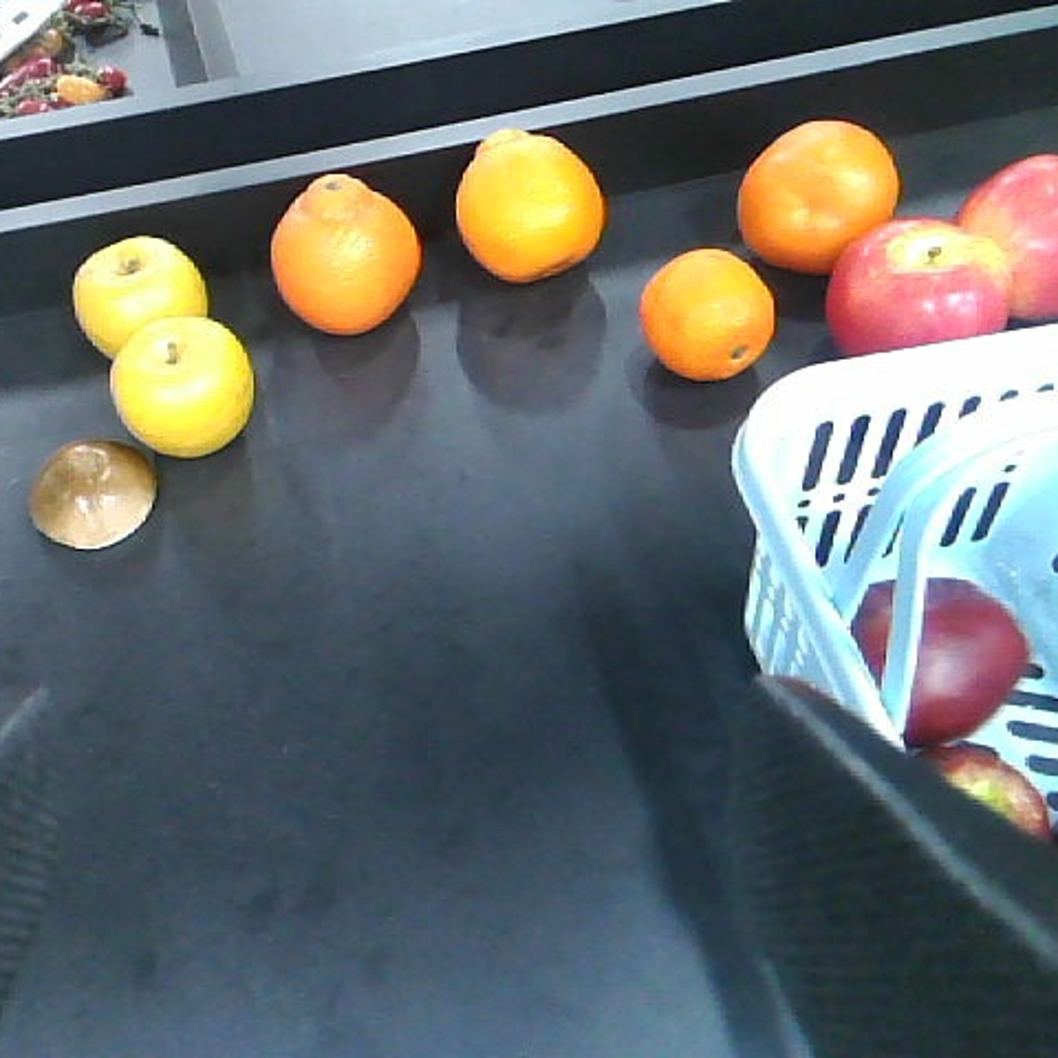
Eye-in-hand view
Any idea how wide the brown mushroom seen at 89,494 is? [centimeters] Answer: 6.6cm
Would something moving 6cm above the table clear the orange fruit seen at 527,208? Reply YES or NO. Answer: NO
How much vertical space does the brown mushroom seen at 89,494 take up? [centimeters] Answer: 2.7cm
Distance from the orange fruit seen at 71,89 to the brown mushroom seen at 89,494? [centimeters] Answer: 41.8cm
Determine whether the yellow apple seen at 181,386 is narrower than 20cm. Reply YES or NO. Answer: YES
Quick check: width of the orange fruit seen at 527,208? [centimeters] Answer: 8.8cm
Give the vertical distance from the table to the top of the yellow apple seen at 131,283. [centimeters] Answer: 6.7cm
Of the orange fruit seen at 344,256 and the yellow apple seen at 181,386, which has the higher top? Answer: The orange fruit
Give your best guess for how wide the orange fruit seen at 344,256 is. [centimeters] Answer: 9.1cm
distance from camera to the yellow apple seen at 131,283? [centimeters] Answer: 66.7cm
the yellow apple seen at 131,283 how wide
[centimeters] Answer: 8.0cm
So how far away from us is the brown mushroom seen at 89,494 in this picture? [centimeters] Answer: 62.3cm
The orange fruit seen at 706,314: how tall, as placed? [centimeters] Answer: 7.0cm
